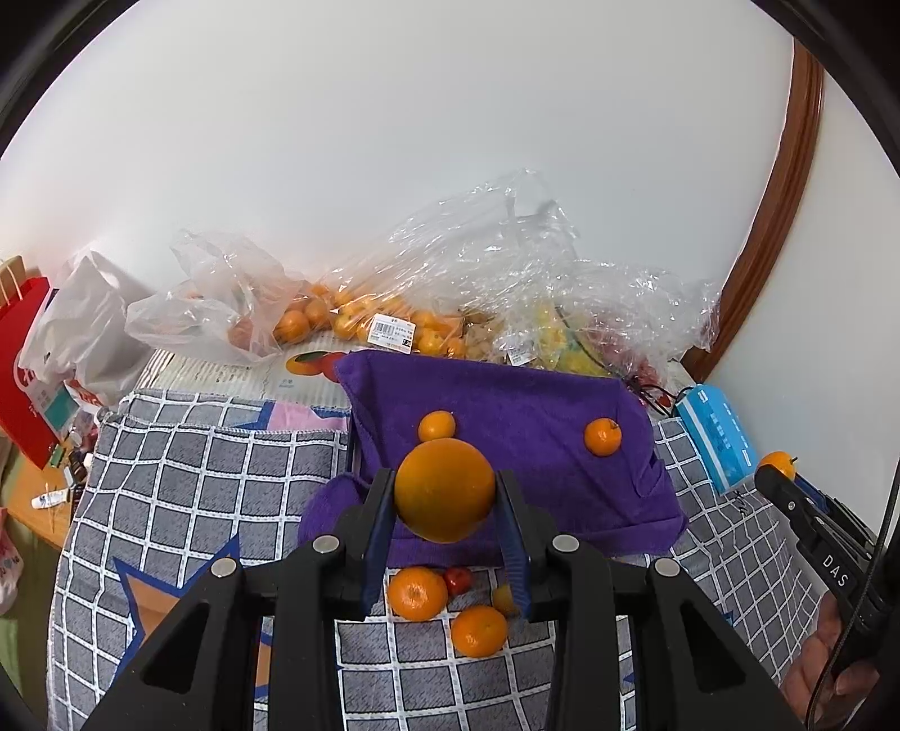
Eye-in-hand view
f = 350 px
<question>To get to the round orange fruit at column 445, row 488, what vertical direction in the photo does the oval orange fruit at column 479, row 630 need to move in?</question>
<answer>Up</answer>
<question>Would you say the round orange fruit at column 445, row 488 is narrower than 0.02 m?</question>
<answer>No</answer>
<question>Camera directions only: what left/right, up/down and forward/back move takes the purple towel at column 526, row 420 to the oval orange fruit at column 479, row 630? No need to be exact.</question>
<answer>0.07 m to the left, 0.13 m down, 0.18 m back</answer>
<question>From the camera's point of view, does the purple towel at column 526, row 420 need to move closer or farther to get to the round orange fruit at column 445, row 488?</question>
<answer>Closer</answer>
